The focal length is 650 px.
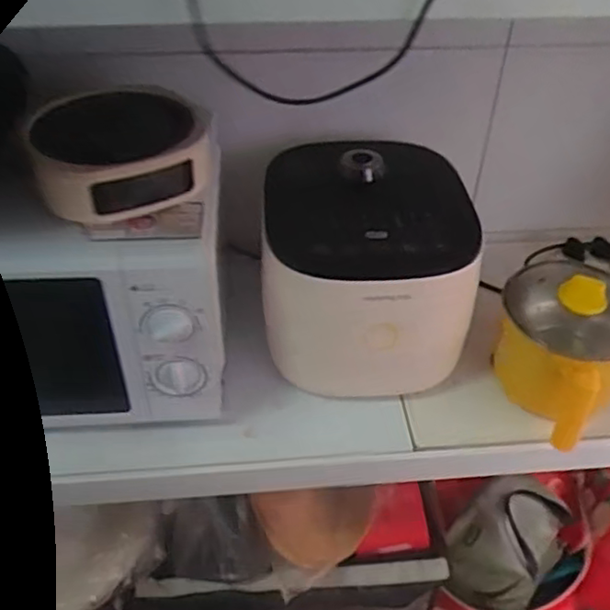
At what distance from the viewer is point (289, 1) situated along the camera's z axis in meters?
0.445

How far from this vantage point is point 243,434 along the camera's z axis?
2.544ft

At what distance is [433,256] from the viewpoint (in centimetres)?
69.4

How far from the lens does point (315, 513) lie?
938 mm

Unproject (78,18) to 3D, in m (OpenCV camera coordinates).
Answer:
(-0.142, -0.180, 0.409)

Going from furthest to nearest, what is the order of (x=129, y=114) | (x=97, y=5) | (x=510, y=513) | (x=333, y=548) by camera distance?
1. (x=510, y=513)
2. (x=333, y=548)
3. (x=129, y=114)
4. (x=97, y=5)

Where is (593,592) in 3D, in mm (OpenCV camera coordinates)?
(567, 564, 1278)

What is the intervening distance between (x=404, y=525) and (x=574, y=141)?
2.133 ft

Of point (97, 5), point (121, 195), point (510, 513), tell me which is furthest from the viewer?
point (510, 513)

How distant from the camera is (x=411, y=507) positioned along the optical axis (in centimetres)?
101.3

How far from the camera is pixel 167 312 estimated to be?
0.657 metres

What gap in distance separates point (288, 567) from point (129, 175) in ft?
2.022

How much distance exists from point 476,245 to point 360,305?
0.460 feet

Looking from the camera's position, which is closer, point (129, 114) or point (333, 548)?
point (129, 114)

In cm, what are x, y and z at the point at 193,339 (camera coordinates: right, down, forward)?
(-11.7, 3.6, 68.3)

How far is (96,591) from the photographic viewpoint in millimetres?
854

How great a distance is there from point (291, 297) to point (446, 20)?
1.126 ft

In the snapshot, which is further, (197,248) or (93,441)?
(93,441)

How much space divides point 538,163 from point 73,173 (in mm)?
754

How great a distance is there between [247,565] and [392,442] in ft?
1.123

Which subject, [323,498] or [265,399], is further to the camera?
[323,498]

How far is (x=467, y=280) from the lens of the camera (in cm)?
70.2

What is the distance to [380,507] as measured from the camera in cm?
101.3
